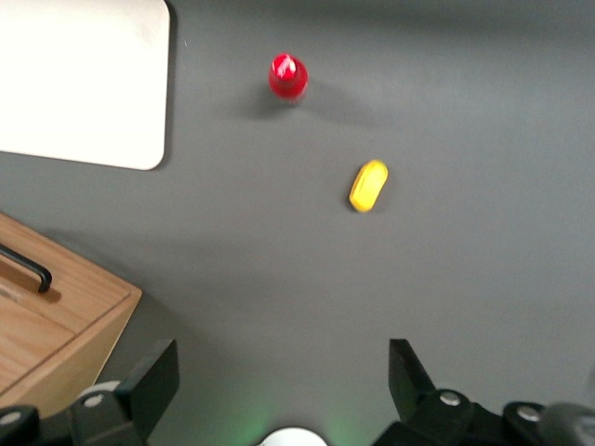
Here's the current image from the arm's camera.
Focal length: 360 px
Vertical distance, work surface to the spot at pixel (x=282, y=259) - 0.0 cm
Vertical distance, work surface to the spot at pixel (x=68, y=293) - 10.5 cm
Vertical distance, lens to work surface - 59.2 cm
